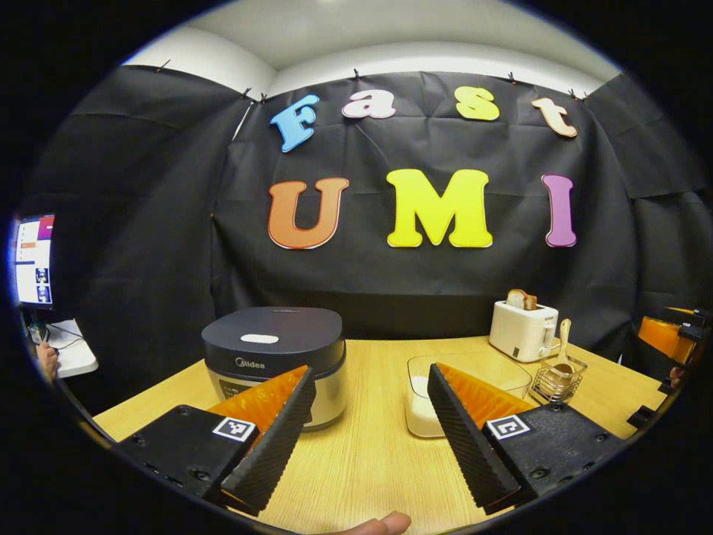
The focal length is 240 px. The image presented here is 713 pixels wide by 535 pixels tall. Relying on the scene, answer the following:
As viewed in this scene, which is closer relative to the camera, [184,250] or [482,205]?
[482,205]

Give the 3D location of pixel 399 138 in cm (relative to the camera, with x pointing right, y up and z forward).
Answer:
(13.7, 50.6, 69.0)

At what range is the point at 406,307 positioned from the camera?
0.706 m

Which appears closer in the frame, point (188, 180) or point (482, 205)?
point (482, 205)

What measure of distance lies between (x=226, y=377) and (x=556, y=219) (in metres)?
0.907

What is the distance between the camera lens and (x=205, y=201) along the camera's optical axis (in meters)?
0.788

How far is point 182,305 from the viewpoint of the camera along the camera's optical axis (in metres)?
0.710

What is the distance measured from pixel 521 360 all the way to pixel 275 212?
934 millimetres

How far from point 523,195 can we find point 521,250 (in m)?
0.201

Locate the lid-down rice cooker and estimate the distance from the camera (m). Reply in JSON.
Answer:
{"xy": [275, 361], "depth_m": 0.231}

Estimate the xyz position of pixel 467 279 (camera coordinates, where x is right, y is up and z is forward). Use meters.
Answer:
(0.332, -0.039, 0.651)

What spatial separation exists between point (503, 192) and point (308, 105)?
0.889 metres

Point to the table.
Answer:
(378,452)

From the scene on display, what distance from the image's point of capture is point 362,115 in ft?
2.388

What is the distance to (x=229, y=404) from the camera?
0.083 m

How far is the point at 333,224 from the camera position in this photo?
2.472 ft

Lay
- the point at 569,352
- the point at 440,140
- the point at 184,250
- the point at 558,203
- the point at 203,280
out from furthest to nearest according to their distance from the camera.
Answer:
the point at 203,280 > the point at 184,250 > the point at 440,140 > the point at 558,203 > the point at 569,352

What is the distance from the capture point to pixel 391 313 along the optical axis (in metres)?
0.719

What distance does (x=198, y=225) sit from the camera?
77.2 centimetres
